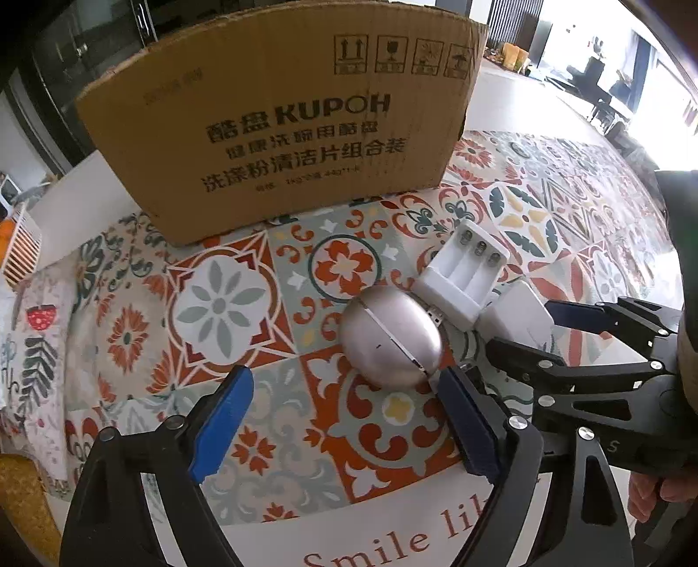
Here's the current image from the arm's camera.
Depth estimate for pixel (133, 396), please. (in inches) Looks like 5.7 in.
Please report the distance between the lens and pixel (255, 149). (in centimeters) The camera is 13.2 cm from pixel (255, 149).
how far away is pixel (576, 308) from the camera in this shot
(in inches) Roughly 5.3 in.
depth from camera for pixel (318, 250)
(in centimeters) Somewhere near 19.0 cm.
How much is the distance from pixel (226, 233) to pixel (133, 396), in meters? Around 0.150 m.
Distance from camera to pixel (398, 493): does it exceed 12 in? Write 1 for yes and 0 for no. 0
